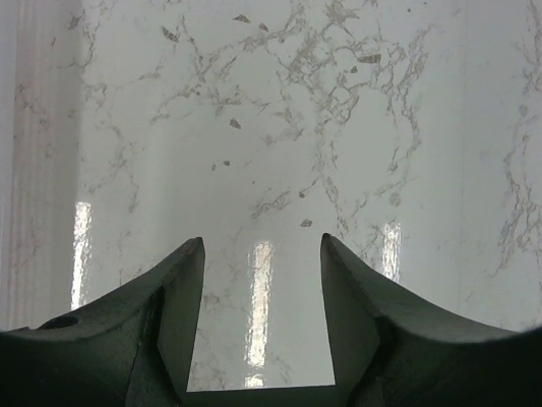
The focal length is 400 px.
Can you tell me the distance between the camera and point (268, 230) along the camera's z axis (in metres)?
0.337

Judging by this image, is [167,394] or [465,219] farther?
[465,219]

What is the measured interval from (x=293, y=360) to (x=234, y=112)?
8.48 inches

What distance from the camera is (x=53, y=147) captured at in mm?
287

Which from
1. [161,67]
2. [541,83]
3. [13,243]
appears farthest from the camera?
[541,83]

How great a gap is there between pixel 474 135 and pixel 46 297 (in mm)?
415

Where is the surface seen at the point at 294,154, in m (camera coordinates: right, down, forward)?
(0.020, -0.043, 0.346)

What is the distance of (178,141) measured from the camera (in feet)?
1.034

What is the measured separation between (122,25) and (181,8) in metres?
0.050

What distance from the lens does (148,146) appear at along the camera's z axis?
12.13 inches

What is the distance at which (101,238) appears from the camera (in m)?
0.295

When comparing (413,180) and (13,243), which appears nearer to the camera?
(13,243)

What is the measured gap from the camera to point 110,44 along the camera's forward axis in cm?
30.2

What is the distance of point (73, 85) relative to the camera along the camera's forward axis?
29.2 centimetres

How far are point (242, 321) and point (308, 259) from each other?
76mm

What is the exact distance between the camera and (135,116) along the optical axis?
1.003 feet

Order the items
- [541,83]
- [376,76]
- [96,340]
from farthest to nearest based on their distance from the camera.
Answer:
[541,83], [376,76], [96,340]

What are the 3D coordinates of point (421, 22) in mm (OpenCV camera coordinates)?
(150, -180, 394)

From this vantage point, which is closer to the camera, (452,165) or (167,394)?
(167,394)

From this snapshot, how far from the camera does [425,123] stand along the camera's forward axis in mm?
391

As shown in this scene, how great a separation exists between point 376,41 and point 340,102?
7.5 cm

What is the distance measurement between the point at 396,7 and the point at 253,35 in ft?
0.499

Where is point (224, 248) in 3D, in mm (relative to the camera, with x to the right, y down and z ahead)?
(-38, 37, 324)
